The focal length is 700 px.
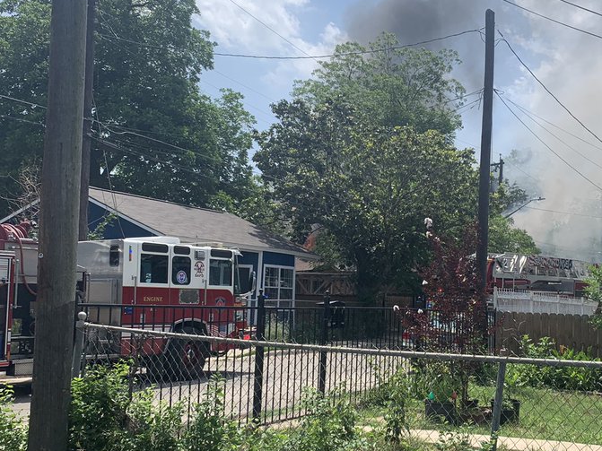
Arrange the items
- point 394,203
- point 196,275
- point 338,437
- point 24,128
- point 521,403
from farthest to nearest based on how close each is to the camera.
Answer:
point 24,128
point 394,203
point 196,275
point 521,403
point 338,437

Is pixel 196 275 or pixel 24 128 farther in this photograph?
pixel 24 128

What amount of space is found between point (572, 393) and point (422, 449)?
7657mm

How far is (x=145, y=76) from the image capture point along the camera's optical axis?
124 feet

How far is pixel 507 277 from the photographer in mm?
30821

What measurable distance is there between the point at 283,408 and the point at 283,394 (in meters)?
0.75

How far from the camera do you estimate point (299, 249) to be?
96.1ft

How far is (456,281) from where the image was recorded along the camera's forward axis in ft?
34.0

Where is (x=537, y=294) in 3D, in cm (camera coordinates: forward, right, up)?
(2526, 885, -258)

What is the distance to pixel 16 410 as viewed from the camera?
10918mm

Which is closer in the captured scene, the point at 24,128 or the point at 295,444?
the point at 295,444

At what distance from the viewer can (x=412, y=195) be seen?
1052 inches

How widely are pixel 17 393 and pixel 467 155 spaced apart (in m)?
20.9

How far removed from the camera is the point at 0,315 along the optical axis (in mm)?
12396

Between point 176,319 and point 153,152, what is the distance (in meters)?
24.5

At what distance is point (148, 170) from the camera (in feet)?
124

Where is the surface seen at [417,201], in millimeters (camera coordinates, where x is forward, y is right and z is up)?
(26685, 4498, 930)

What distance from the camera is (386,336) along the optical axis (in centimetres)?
1254

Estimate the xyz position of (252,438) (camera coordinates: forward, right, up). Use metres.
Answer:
(5.24, -0.35, -1.59)

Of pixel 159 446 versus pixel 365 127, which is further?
pixel 365 127

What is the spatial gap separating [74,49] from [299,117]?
27.7 m

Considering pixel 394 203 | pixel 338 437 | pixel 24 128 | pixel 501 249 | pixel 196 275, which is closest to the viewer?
pixel 338 437

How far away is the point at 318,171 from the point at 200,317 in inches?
702
